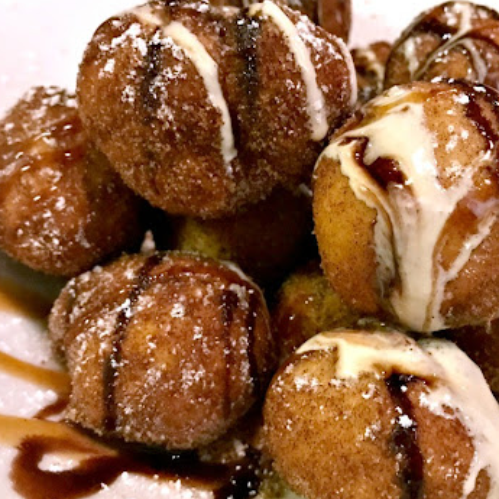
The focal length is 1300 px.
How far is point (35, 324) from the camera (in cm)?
23.9
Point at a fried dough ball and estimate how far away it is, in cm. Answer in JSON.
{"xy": [213, 100], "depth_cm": 21.2}
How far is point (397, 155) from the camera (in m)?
0.199
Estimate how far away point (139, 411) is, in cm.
20.9
